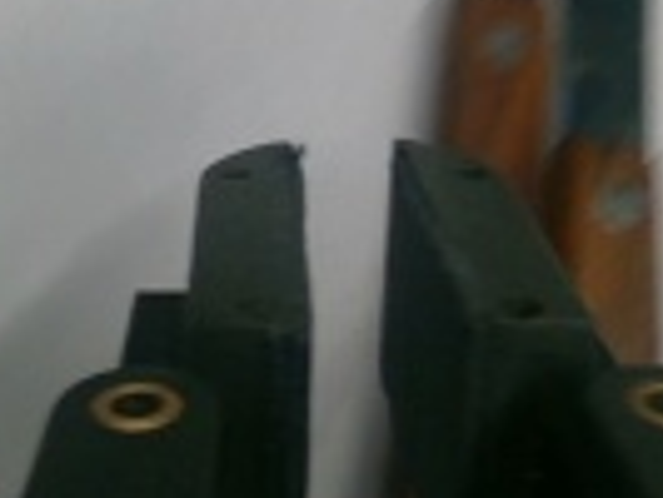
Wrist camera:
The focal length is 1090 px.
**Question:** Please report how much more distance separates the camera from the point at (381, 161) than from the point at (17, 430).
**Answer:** 2.2 cm

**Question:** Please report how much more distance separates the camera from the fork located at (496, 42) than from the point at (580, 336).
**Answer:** 6.9 cm

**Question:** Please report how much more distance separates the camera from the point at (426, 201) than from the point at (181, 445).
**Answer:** 2.6 cm

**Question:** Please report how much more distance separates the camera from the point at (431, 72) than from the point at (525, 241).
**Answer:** 6.5 cm

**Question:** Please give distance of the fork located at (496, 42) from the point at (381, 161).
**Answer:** 2.3 cm

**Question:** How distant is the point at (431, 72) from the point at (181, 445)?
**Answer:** 9.6 cm

